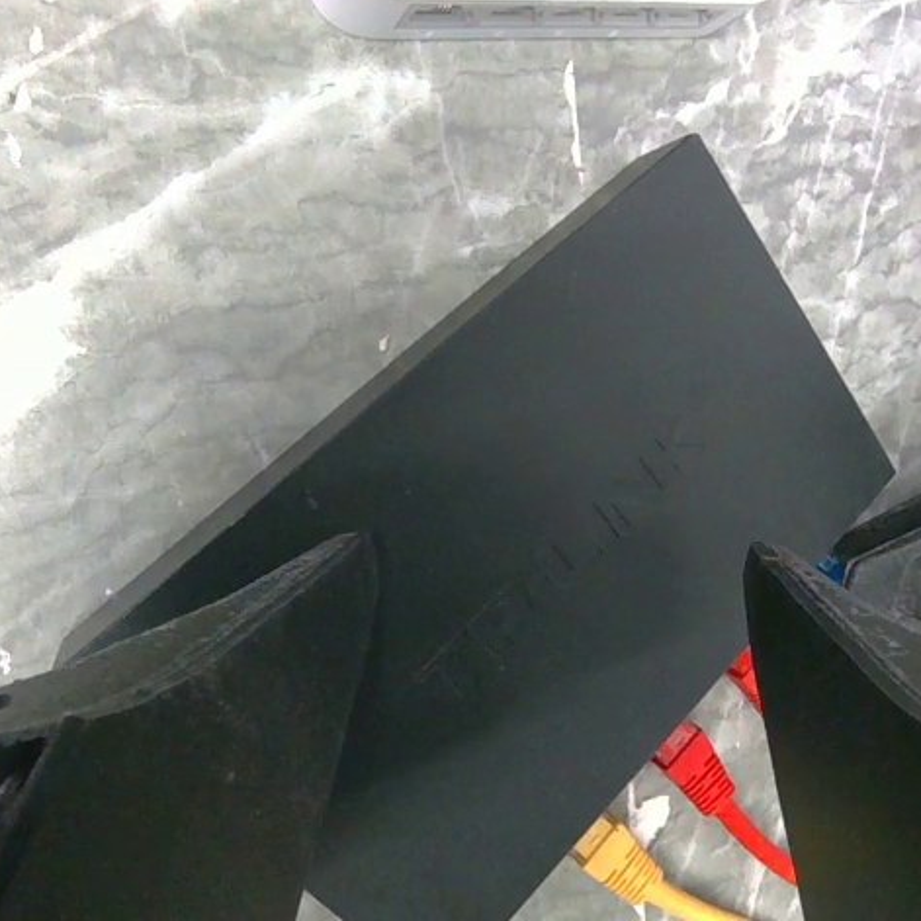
Centering the tool tip on the red plug seen at (687, 759) calls for a sideways translation of 0.03 m to the right.
